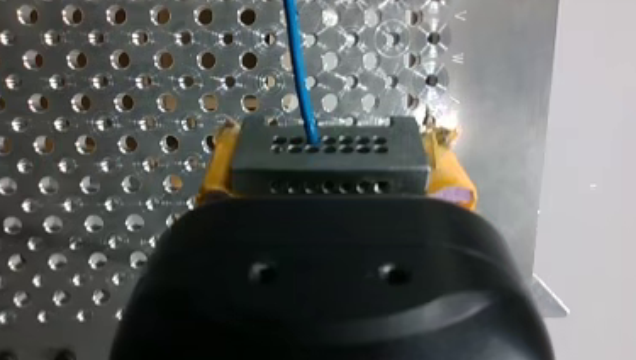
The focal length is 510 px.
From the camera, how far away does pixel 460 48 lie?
0.253 m

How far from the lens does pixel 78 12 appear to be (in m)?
0.236

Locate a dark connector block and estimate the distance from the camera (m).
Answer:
(328, 170), 0.116 m

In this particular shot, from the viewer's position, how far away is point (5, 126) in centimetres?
24.3

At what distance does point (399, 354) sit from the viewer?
6.7 centimetres

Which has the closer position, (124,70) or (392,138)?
(392,138)

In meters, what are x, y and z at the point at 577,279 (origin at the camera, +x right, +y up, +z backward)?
(0.153, -0.059, -0.303)

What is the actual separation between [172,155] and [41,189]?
66 mm

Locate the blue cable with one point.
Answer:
(299, 53)

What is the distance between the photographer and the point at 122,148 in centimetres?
25.0

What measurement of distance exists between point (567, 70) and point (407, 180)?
0.193 metres

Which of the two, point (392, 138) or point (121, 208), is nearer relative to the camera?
point (392, 138)

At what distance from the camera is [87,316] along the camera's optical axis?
268mm

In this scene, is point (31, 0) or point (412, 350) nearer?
point (412, 350)

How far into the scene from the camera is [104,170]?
0.251 metres

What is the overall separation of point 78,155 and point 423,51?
17.6cm

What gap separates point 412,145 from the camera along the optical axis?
0.125 meters

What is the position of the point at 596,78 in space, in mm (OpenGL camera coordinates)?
(145, 53, -268)

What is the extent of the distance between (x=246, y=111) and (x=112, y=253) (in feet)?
0.331
